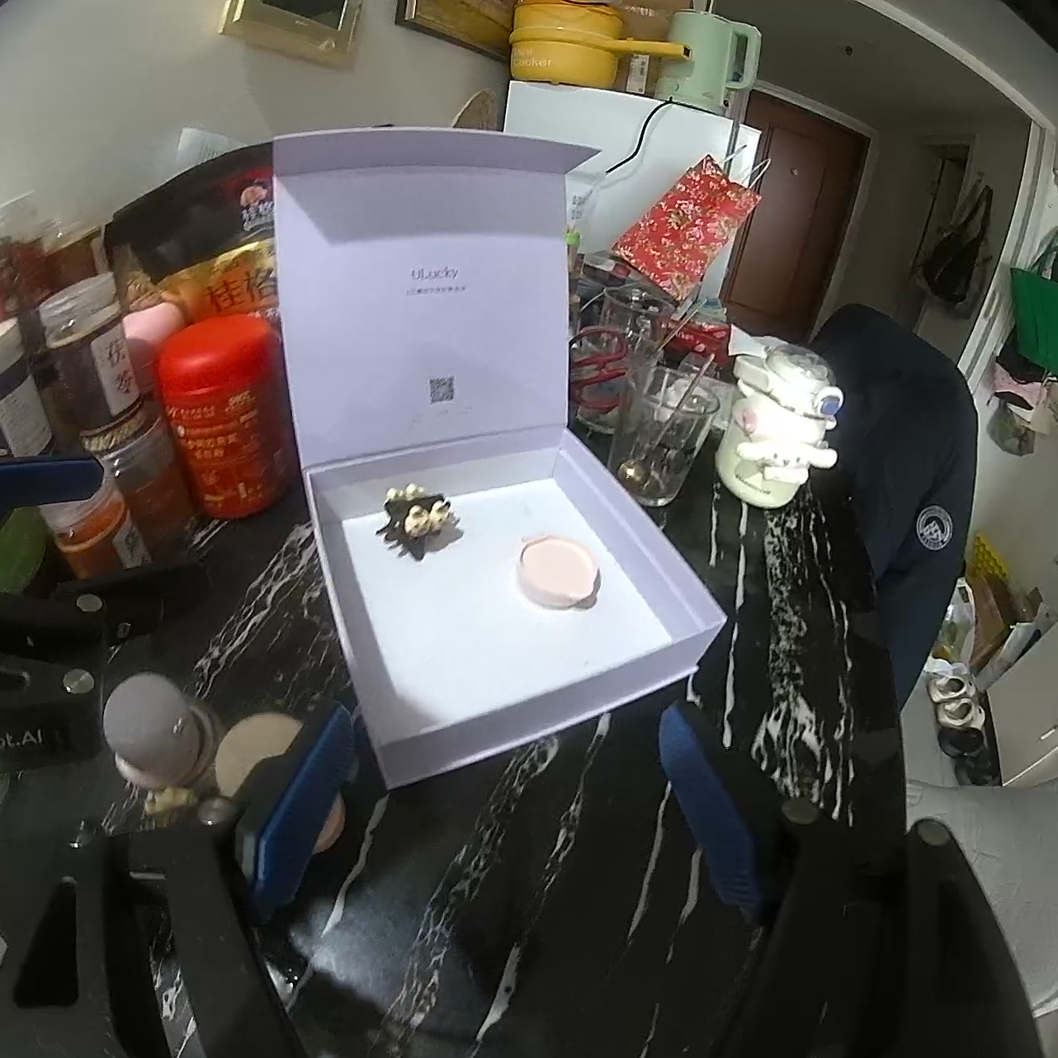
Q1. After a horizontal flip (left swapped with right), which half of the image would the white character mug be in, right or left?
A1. Left

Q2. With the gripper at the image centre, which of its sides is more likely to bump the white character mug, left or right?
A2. Right

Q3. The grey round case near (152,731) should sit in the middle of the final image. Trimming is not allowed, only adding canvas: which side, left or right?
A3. Left

